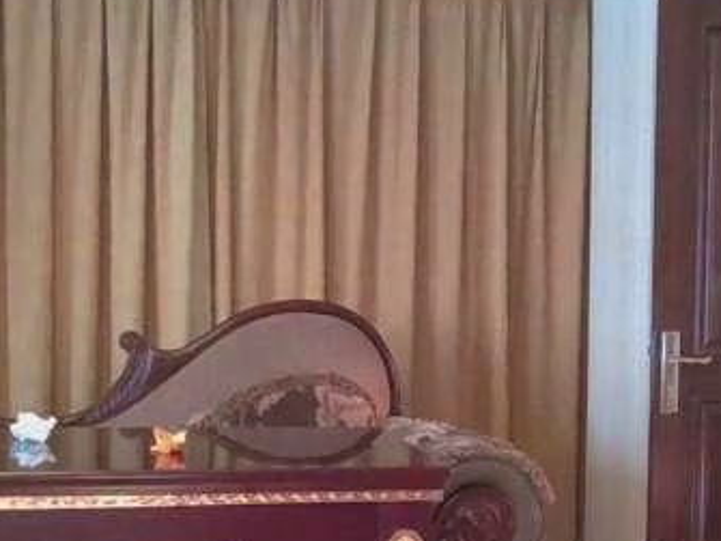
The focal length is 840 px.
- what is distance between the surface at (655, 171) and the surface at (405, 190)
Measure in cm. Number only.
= 104
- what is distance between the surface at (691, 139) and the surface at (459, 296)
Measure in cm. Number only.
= 110
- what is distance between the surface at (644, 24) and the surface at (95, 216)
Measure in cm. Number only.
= 193
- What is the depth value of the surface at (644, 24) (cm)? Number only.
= 262
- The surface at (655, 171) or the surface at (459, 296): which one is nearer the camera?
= surface at (655, 171)
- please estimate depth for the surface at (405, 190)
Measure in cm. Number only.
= 325
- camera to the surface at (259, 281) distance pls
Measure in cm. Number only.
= 315
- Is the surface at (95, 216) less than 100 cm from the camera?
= no
